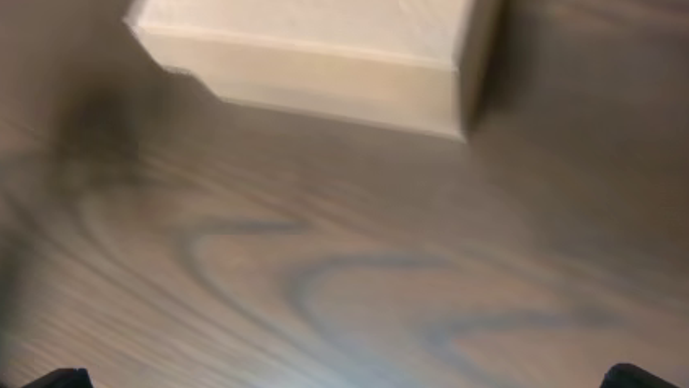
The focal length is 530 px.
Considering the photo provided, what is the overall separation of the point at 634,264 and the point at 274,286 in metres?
0.224

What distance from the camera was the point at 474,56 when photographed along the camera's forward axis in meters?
0.301

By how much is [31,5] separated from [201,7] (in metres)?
0.301

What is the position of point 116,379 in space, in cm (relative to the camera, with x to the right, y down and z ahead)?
(-16.4, 13.3, 37.2)

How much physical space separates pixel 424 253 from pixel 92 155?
28.4 cm

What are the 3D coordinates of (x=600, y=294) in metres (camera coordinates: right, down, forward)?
(0.148, 0.058, 0.304)

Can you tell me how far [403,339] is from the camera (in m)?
0.327

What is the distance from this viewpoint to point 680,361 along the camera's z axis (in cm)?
28.4

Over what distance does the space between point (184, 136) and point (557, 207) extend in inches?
10.87

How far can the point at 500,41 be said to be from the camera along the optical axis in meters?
0.365

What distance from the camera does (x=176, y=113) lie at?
0.422m

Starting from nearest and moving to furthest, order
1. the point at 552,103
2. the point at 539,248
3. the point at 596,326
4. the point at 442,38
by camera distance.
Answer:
the point at 442,38
the point at 596,326
the point at 539,248
the point at 552,103

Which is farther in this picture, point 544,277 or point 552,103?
point 552,103

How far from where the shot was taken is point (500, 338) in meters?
0.312

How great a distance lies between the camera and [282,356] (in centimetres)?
34.4

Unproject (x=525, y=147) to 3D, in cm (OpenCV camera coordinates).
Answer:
(11.6, -3.0, 34.0)

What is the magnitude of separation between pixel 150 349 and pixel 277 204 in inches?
5.42

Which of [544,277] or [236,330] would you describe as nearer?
[544,277]

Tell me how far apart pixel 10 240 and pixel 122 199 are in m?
0.110

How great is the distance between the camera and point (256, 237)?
37.4 centimetres

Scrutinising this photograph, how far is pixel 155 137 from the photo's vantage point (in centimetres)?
42.1

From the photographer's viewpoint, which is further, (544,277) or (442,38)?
(544,277)

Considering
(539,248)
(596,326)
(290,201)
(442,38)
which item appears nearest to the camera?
(442,38)
